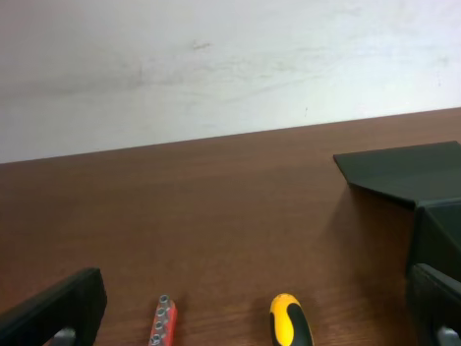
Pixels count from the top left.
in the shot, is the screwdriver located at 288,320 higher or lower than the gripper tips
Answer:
The screwdriver located at 288,320 is lower in the shot.
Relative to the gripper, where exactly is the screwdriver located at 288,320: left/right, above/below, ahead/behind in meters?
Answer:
My fingers reach the screwdriver located at 288,320 once I move 0.024 m to the right, 0.136 m down and 0.095 m forward.
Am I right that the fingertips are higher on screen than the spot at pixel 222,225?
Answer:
No.
